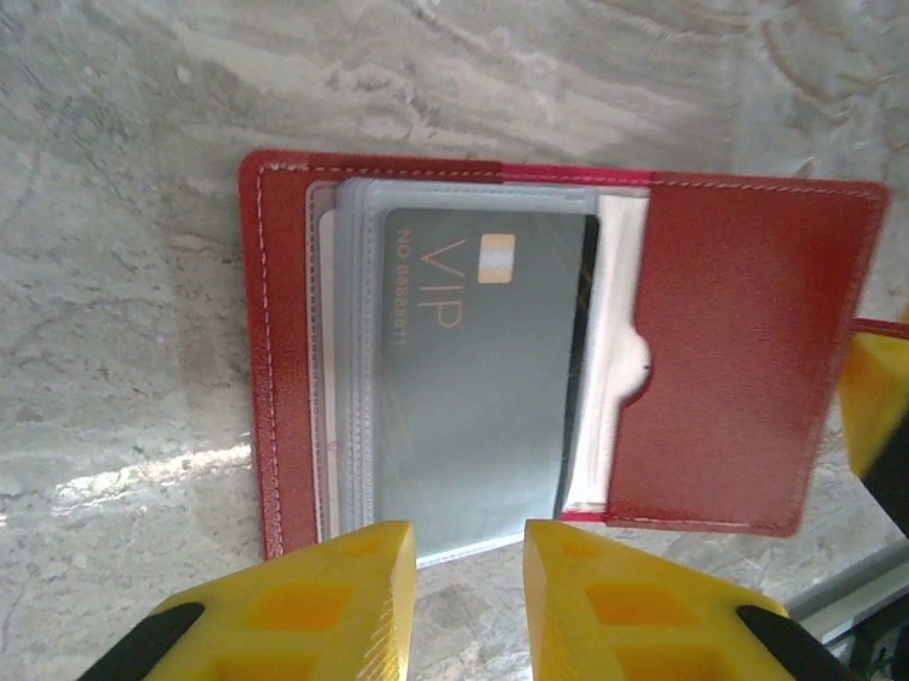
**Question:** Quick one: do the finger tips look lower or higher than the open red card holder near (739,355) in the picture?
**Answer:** Lower

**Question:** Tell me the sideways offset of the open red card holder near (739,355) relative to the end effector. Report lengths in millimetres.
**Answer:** Right by 73 millimeters

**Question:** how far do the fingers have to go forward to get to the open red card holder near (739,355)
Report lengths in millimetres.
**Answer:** 65 millimeters

